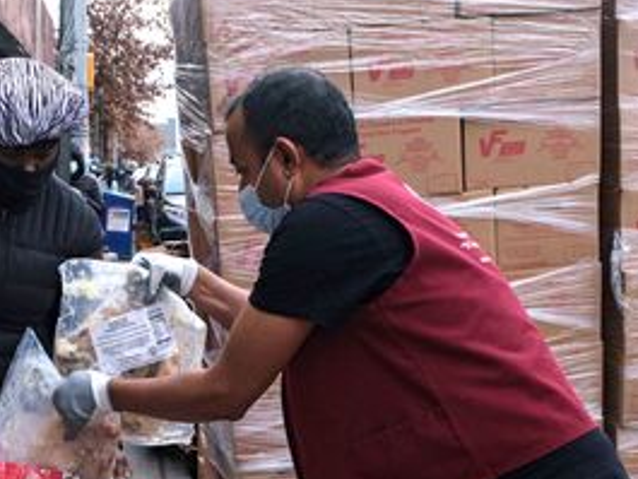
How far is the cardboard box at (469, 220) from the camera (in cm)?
445.3
